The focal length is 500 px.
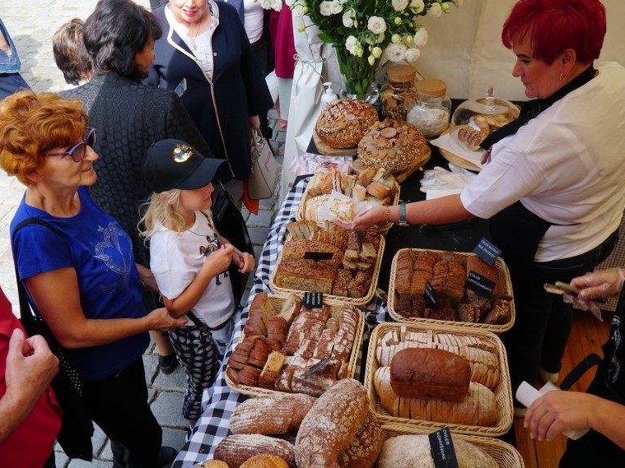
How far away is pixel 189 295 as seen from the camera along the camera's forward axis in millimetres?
2257

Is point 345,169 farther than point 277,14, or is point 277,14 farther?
point 277,14

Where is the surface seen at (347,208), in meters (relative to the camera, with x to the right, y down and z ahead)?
(0.18, -0.13, 2.63)

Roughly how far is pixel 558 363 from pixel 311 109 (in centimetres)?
258

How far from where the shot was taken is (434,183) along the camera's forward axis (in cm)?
311

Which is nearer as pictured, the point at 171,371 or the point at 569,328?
the point at 569,328

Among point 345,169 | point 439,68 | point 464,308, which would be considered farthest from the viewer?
point 439,68

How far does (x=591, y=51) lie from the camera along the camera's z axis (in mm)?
1815

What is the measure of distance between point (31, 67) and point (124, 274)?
22.1ft

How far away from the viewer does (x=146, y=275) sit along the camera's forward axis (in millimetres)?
2481

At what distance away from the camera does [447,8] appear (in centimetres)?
322

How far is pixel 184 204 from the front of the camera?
2224mm

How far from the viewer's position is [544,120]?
1843 mm

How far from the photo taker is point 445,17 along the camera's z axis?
147 inches

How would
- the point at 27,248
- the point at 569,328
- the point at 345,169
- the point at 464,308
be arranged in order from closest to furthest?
the point at 27,248, the point at 464,308, the point at 569,328, the point at 345,169

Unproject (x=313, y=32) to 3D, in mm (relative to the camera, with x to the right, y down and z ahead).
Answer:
(6, -1496, 3732)

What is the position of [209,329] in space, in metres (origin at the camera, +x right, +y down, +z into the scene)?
(-0.52, 0.49, 2.57)

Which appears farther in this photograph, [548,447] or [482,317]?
[548,447]

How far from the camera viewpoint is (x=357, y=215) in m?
2.59

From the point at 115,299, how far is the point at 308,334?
0.81 meters

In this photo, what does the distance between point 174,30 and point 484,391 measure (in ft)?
8.68

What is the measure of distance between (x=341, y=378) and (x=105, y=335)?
3.10 feet

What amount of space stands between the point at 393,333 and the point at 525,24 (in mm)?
1288
